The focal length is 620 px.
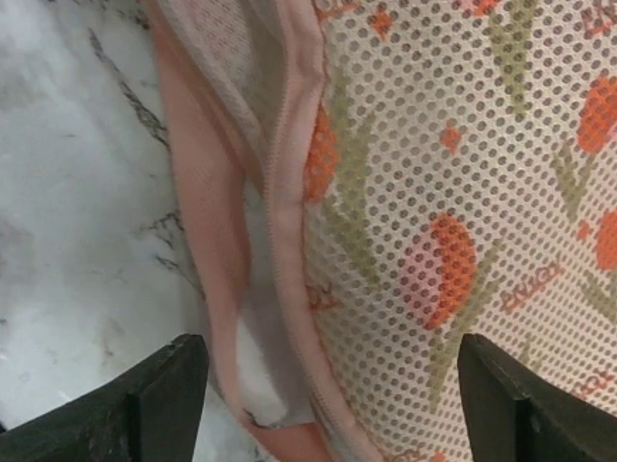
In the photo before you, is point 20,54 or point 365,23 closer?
point 365,23

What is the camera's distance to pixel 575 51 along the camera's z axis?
143mm

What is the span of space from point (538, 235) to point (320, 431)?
8.7 centimetres

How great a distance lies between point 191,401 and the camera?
0.443 ft

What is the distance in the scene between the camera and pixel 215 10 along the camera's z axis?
0.483 ft

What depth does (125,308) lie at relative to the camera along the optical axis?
0.182m

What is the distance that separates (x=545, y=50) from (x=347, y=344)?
0.086 m

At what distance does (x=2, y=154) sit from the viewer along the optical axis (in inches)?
6.39

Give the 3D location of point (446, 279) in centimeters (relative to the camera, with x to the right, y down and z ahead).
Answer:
(3.5, 1.2, 15.5)

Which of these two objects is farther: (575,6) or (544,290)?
(544,290)

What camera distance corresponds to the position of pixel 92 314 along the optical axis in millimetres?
180

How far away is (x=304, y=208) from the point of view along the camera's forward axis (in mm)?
146

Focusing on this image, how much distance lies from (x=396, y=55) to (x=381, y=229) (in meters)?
0.040

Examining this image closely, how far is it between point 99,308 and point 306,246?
0.228 feet

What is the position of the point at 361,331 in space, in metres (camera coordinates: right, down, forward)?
(0.014, 0.026, 0.154)

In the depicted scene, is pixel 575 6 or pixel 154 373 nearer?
pixel 154 373

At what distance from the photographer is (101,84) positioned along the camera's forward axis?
16.4 cm

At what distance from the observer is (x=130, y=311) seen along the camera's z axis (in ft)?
0.601

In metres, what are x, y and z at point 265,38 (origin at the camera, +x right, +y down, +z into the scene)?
(-0.010, -0.044, 0.144)

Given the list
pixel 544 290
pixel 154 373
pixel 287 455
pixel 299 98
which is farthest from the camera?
pixel 287 455

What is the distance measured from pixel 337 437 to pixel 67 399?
82mm

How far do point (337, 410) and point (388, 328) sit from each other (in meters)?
0.027

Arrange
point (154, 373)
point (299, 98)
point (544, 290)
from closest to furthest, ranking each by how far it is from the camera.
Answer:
1. point (154, 373)
2. point (299, 98)
3. point (544, 290)
